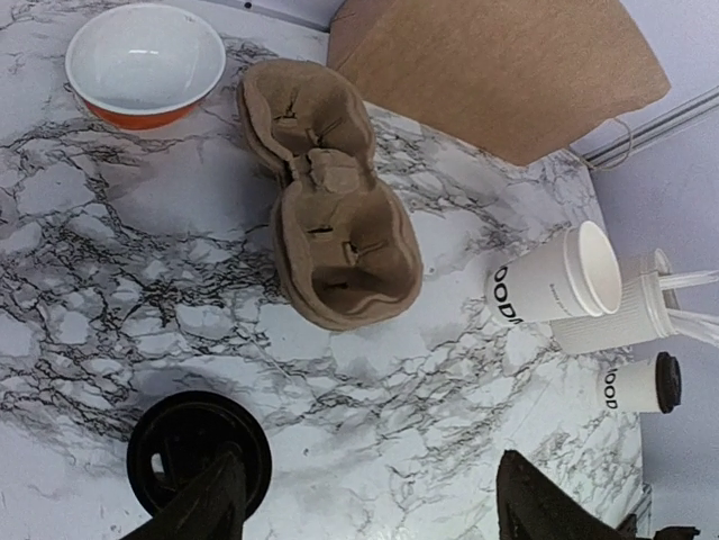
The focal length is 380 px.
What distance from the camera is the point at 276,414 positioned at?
244 millimetres

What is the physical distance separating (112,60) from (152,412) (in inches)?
9.93

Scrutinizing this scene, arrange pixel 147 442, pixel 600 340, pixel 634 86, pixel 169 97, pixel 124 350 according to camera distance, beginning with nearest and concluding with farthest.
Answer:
pixel 147 442 → pixel 124 350 → pixel 169 97 → pixel 634 86 → pixel 600 340

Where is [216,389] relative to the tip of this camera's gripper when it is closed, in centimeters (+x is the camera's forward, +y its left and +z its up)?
(13.5, 9.9, -2.0)

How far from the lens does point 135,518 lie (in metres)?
0.173

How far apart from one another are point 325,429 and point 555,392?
31.2 cm

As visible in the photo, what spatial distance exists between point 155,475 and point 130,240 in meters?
0.153

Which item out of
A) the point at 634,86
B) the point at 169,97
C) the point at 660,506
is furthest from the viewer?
the point at 660,506

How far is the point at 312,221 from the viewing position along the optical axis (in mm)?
272

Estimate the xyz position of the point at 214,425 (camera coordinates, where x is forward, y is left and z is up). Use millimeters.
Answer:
(208, 93, -91)

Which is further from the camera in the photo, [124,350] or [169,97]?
[169,97]

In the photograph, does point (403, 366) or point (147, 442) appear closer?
point (147, 442)

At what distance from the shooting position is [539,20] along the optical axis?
259 millimetres

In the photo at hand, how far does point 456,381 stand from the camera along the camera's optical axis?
337mm

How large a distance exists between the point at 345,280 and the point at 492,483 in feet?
0.826

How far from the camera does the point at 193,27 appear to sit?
0.230 meters

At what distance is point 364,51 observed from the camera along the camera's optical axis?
0.310 m

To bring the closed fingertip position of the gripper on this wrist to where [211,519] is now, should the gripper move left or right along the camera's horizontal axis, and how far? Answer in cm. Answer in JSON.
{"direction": "left", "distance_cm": 3.6}

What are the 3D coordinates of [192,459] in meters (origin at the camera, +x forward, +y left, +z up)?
(0.201, 0.108, -0.113)

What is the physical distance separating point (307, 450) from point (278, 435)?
0.025 m

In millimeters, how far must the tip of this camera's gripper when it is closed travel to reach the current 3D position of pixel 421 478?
233

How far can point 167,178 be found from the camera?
0.246 meters

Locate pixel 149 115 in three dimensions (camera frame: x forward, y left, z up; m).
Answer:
(0.198, 0.137, 0.102)

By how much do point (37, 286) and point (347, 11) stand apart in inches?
15.09

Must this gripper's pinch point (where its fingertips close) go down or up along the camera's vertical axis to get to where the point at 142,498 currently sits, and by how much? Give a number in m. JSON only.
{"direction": "down", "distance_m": 0.072}

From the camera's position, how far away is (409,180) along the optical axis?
376mm

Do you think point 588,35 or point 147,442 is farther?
point 588,35
